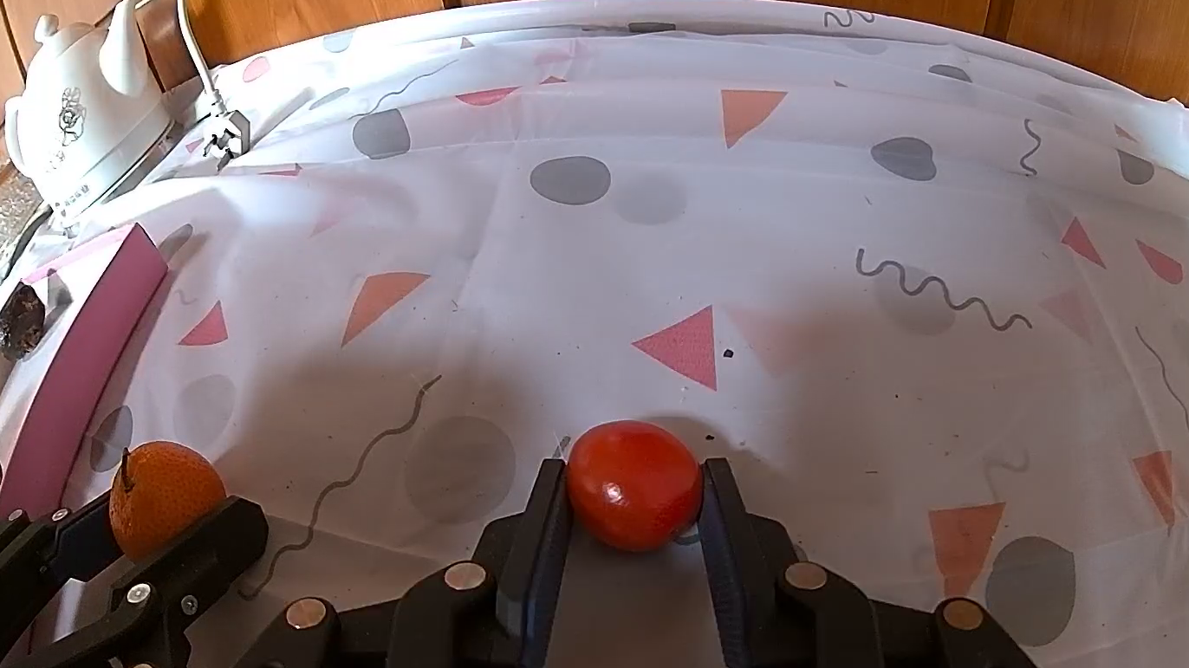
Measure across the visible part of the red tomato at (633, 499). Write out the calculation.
Real span ≈ 2.9 cm
Edges: (633, 420), (633, 553)
Span in pixels = 553 - 420 = 133 px
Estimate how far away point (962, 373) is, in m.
0.14
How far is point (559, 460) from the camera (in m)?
0.12
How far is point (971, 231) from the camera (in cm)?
17.6
